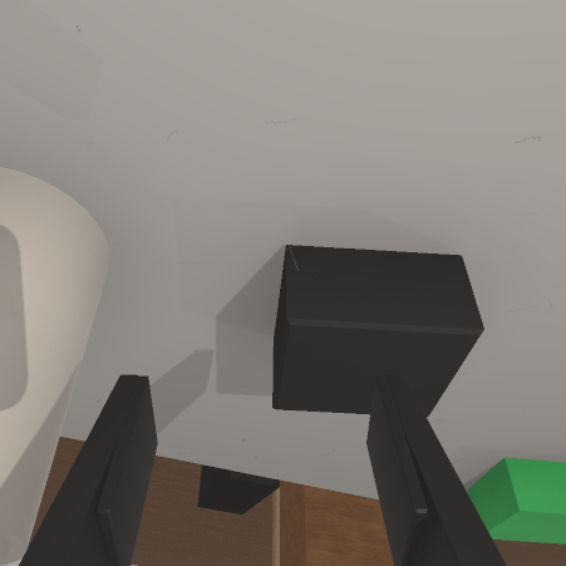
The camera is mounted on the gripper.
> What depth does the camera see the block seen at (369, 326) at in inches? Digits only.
6.4
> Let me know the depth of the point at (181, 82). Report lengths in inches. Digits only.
5.4
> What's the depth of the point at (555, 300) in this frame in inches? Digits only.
8.1
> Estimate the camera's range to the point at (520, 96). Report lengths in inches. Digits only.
5.6
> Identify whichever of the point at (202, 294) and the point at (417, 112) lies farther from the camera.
point at (202, 294)
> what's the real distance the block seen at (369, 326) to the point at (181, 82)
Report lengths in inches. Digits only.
3.4
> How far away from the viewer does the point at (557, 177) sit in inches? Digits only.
6.4
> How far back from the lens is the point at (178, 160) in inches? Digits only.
6.2
